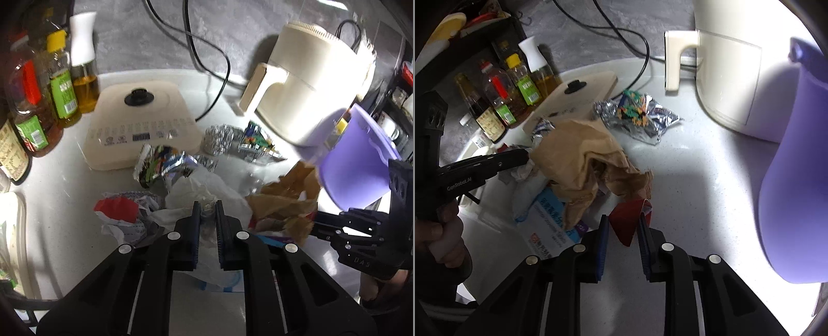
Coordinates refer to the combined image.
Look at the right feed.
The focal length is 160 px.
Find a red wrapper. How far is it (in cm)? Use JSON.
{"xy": [627, 222], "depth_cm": 11.7}
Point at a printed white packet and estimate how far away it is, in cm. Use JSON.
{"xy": [549, 222], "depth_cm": 14.5}
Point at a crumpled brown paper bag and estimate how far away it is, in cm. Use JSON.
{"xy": [583, 160], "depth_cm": 10.9}
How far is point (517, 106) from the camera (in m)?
0.333
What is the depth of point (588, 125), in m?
0.103
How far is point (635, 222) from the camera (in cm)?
11.5
